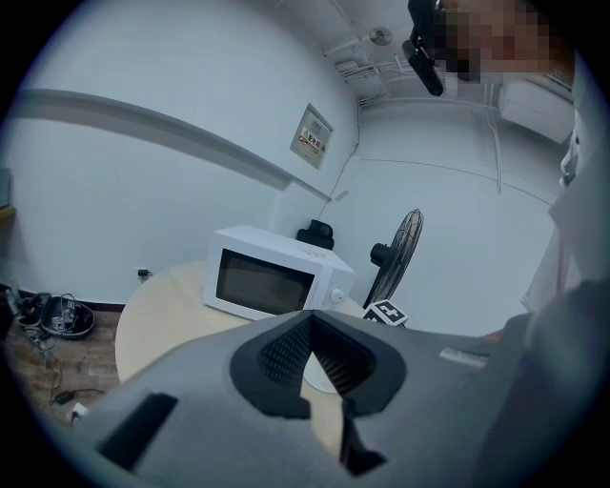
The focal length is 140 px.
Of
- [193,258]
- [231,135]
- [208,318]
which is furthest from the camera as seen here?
[193,258]

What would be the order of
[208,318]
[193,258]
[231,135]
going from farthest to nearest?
[193,258], [231,135], [208,318]

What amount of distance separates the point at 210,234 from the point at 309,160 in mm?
1177

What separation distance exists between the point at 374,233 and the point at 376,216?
0.195 metres

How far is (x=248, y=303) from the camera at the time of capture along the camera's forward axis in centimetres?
40.1

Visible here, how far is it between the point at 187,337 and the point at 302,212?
4.846ft

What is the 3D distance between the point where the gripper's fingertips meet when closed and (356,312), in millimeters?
703

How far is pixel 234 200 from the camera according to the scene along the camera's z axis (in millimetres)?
1128

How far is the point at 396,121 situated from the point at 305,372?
2451 mm

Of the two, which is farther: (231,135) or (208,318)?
(231,135)

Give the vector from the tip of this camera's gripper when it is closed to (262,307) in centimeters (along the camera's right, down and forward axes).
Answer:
(-14.8, 14.5, 29.8)

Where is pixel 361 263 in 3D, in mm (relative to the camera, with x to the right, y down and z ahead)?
(605, 239, 1567)

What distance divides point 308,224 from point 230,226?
0.876 meters

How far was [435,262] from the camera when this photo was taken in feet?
3.604

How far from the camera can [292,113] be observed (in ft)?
3.382

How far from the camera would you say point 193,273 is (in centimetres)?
52.7

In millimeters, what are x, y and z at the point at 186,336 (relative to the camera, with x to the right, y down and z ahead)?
(-306, 238, 258)

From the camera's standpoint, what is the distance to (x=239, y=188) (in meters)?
1.122

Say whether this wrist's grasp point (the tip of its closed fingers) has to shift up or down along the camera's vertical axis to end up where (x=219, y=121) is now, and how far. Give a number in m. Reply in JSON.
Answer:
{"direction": "up", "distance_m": 0.870}

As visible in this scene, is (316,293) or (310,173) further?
(310,173)

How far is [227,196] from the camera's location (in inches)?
42.22

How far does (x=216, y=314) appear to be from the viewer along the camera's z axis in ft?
1.261

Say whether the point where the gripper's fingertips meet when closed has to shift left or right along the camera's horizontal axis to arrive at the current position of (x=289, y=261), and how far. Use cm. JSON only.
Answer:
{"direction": "left", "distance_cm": 5.9}

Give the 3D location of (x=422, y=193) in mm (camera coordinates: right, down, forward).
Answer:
(1171, -508, 1206)

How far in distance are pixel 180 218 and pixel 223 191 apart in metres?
0.398

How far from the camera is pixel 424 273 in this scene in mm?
1149

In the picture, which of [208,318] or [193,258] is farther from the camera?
[193,258]
